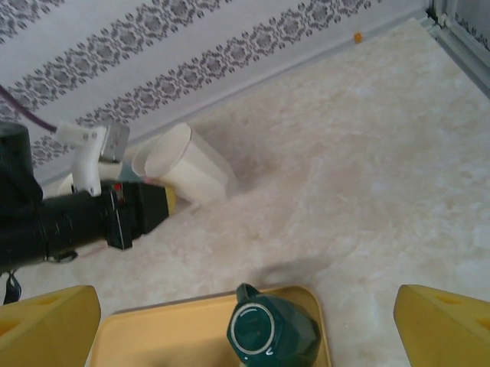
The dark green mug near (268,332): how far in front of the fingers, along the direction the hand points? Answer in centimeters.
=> 12.8 centimeters
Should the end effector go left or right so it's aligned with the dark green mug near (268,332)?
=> right
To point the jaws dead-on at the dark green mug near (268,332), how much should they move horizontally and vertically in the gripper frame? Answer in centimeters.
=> 2.2 centimeters right, then 17.8 centimeters down
